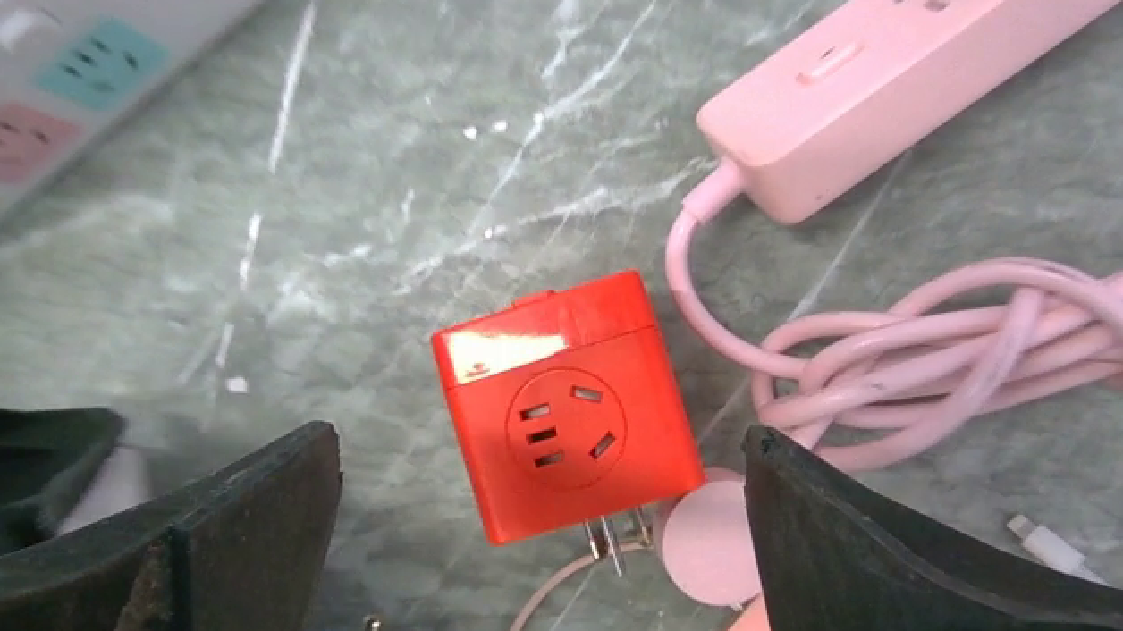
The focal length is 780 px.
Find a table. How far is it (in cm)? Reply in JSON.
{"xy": [512, 151], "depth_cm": 26.6}
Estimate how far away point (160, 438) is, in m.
0.28
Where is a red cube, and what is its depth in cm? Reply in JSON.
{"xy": [565, 426], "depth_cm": 19.9}
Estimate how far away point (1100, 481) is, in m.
0.24
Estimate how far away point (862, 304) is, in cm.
24.9
